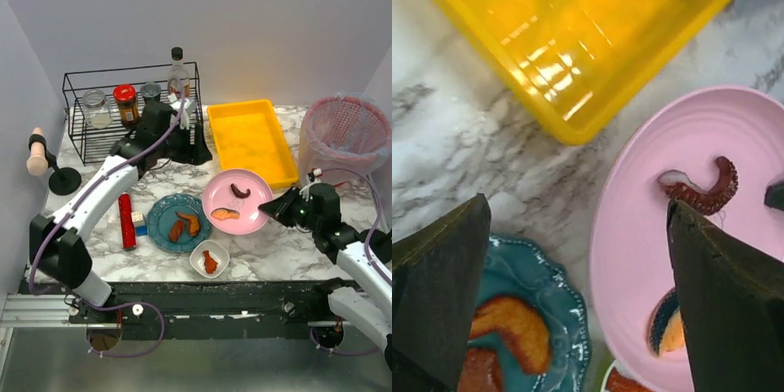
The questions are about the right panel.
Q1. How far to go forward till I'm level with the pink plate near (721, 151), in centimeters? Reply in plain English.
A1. The forward offset of the pink plate near (721, 151) from the gripper's fingertips along the gripper's pointing direction is 10.9 cm.

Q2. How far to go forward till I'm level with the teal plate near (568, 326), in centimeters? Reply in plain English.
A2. The forward offset of the teal plate near (568, 326) from the gripper's fingertips along the gripper's pointing direction is 4.1 cm.

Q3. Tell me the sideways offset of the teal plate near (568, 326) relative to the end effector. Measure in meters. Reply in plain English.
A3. Measured left/right from the fingertips, the teal plate near (568, 326) sits 0.015 m left.

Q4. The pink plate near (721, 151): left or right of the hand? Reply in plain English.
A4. Relative to the end effector, the pink plate near (721, 151) falls on the right.

